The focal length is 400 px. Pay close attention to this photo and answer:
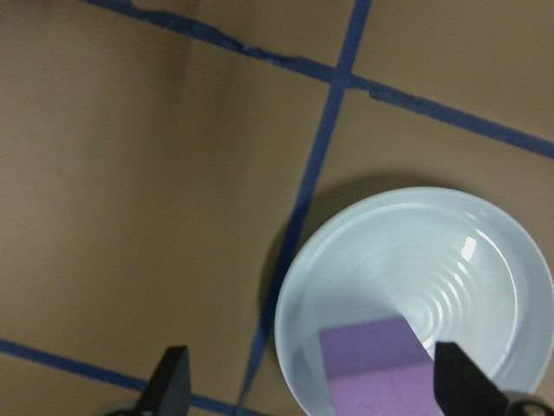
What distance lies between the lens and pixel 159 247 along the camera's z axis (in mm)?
273

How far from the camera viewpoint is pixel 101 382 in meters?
0.289

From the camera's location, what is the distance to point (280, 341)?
0.272m

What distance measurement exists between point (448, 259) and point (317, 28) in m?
0.175

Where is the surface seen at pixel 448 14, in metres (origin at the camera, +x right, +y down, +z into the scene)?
(0.106, -0.122, 0.252)

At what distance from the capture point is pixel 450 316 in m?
0.281

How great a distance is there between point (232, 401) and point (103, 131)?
21.1 centimetres

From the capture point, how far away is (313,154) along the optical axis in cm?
26.3

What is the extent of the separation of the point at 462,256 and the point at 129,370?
249 mm

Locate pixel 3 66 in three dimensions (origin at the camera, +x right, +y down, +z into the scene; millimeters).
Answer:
(-173, -88, 249)

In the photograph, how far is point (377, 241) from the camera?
0.886 feet

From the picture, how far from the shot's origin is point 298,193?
0.269 metres

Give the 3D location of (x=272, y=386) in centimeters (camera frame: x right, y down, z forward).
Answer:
(-0.6, 13.2, 29.4)

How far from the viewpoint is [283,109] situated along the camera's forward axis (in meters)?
0.258

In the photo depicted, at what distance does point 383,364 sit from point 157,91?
21.9 centimetres

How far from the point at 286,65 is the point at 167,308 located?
18.3cm

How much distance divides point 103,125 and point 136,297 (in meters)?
0.119

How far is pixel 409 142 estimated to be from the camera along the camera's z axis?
10.44 inches
